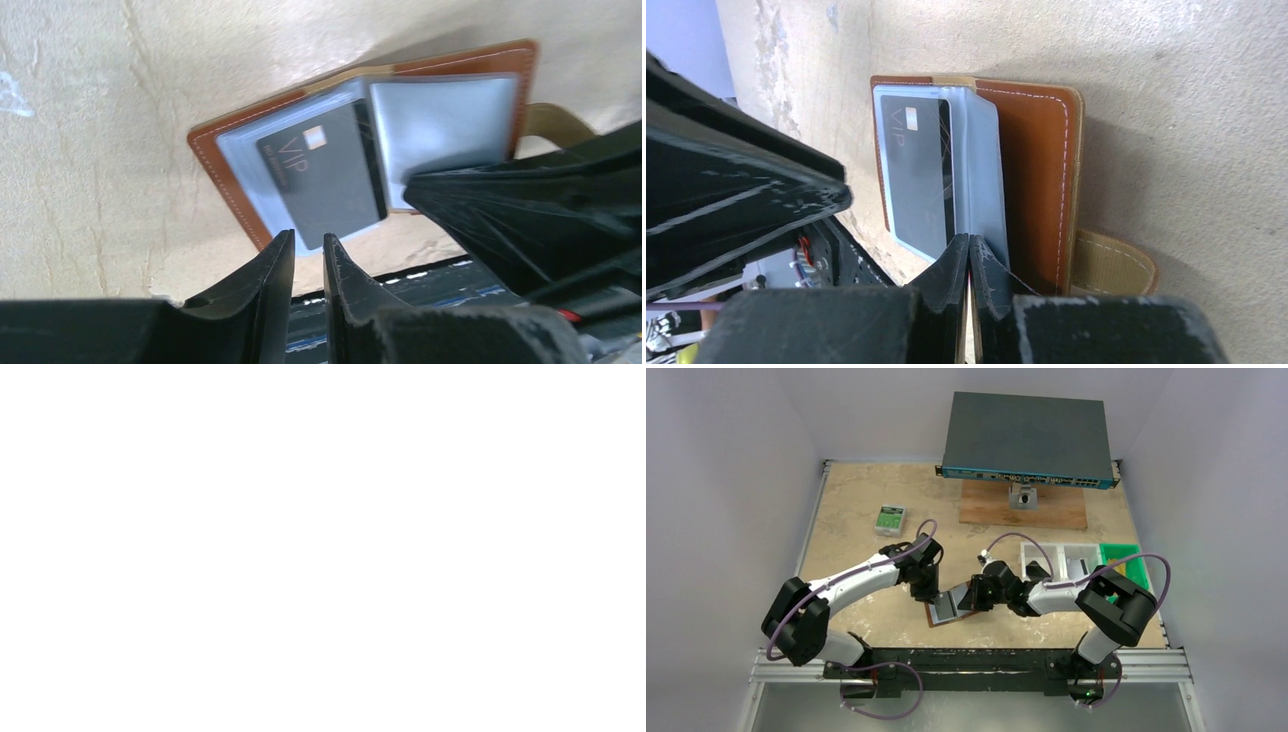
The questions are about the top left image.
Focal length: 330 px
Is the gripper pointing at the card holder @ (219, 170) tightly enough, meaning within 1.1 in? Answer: nope
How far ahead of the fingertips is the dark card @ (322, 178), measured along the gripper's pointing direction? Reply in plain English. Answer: The approach depth from the fingertips to the dark card @ (322, 178) is about 3.4 cm.
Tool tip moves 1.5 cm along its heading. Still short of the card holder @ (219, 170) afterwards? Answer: yep
